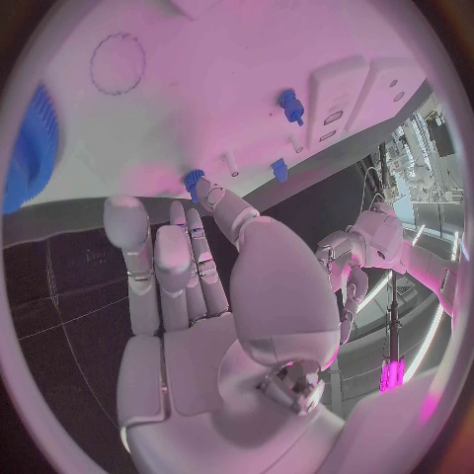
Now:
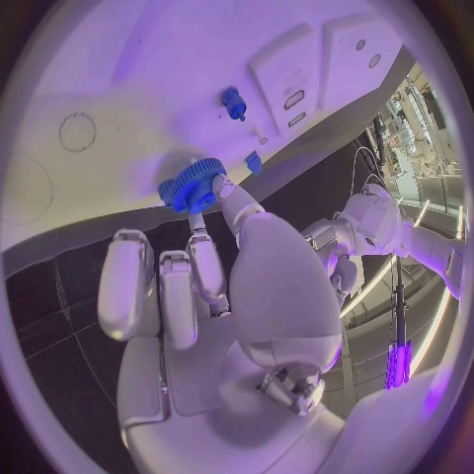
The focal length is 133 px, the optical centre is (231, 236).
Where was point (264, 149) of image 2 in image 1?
[292, 158]
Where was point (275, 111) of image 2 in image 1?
[315, 124]
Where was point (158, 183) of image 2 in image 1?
[186, 172]
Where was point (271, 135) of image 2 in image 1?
[303, 146]
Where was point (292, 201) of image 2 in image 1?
[297, 212]
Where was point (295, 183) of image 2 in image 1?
[302, 194]
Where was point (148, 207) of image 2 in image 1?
[168, 198]
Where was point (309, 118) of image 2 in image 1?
[336, 136]
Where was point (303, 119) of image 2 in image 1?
[332, 137]
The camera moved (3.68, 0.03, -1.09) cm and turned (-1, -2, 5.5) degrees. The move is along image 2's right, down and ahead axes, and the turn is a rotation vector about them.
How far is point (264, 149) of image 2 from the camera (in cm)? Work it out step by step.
In image 1: (292, 158)
Lens distortion: too large to triangulate
Depth ≈ 19.1 cm
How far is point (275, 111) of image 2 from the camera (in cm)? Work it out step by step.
In image 1: (315, 124)
Lens distortion: too large to triangulate
Depth ≈ 11.1 cm
